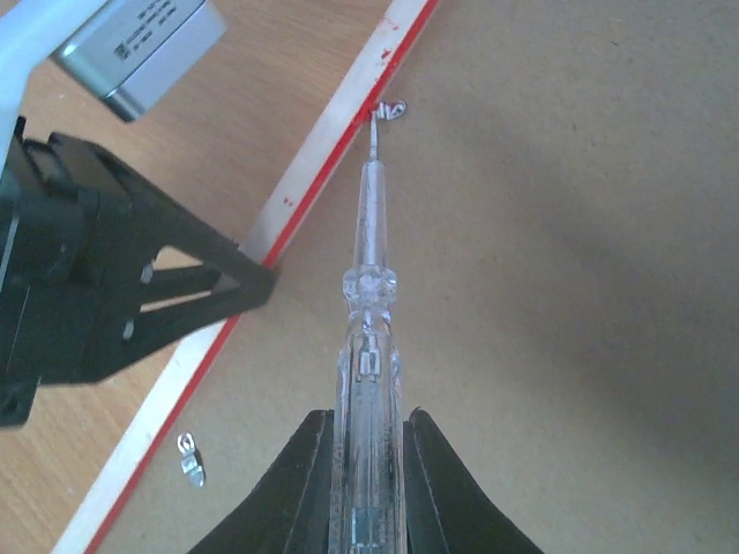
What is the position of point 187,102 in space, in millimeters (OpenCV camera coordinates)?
(-102, -98, 258)

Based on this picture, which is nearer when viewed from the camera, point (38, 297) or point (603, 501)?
point (38, 297)

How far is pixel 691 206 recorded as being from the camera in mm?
150

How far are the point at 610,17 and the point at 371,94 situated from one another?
0.320ft

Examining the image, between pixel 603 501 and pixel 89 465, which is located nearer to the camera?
pixel 603 501

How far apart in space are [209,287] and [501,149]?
13.6 centimetres

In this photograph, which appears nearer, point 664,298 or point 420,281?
point 664,298

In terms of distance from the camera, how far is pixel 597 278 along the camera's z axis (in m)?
0.156

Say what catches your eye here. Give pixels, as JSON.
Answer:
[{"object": "clear screwdriver", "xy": [370, 289]}]

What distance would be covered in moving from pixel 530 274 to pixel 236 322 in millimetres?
128

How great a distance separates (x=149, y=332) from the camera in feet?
0.517

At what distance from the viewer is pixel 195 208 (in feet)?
0.792

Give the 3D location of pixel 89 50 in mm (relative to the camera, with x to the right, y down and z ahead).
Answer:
(-71, -58, 116)

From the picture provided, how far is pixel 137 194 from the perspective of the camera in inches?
5.21

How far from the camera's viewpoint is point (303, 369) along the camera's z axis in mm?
190

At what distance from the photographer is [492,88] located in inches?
7.18

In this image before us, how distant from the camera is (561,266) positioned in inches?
6.33

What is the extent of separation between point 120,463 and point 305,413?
0.096 meters
